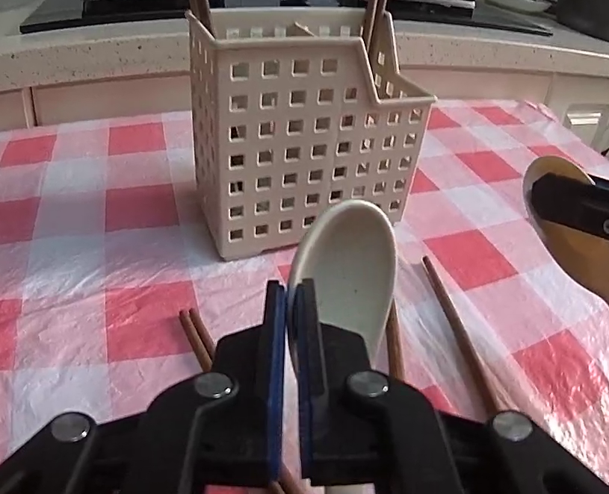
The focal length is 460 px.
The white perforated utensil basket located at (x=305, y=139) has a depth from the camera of 26.6 centimetres.
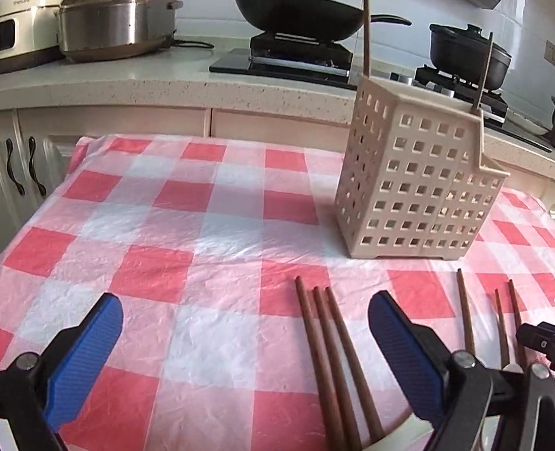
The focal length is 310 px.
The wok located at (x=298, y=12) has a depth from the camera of 50.8 centimetres.
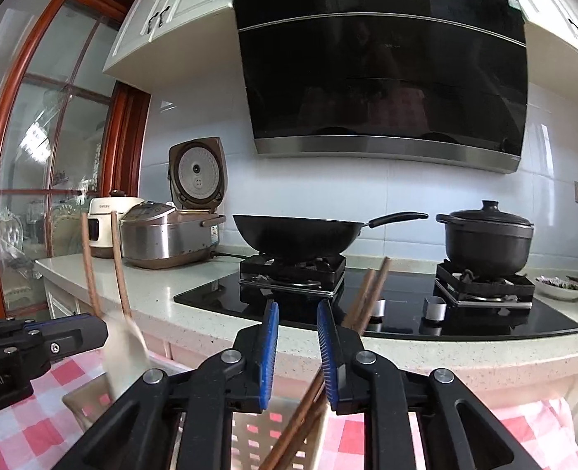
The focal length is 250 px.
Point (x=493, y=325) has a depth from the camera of 31.4 centimetres.
